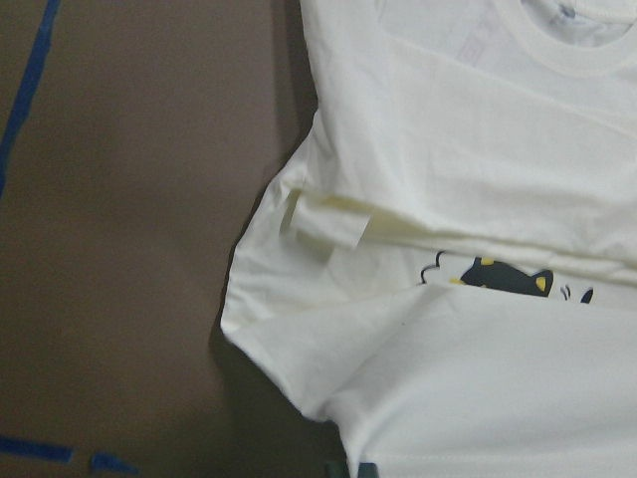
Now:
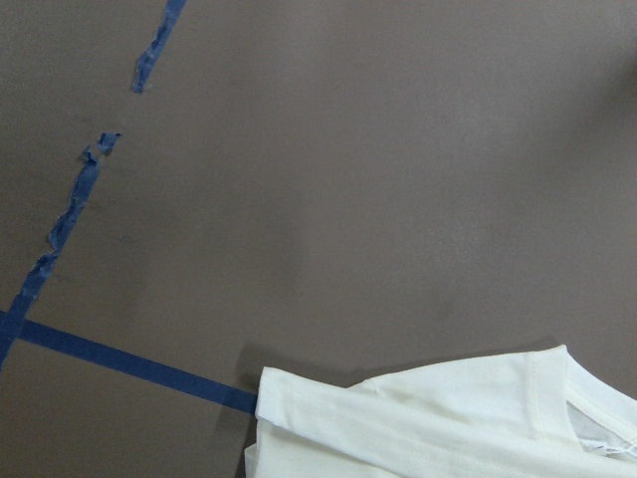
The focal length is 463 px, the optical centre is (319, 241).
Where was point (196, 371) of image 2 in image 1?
out of view
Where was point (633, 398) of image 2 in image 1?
out of view
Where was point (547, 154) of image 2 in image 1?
out of view
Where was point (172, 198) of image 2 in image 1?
out of view
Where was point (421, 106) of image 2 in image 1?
out of view
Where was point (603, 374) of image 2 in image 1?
out of view
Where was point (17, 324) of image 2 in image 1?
out of view
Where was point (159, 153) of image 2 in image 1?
out of view
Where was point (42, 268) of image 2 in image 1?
out of view
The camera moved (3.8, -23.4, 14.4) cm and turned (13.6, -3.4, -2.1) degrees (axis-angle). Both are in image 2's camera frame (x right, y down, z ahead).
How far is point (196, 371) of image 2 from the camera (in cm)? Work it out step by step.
Match in image 1: out of view, so can't triangulate
Estimated depth: about 24.6 cm
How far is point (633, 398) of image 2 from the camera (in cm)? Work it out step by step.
Match in image 1: out of view, so can't triangulate
Estimated depth: about 30.5 cm
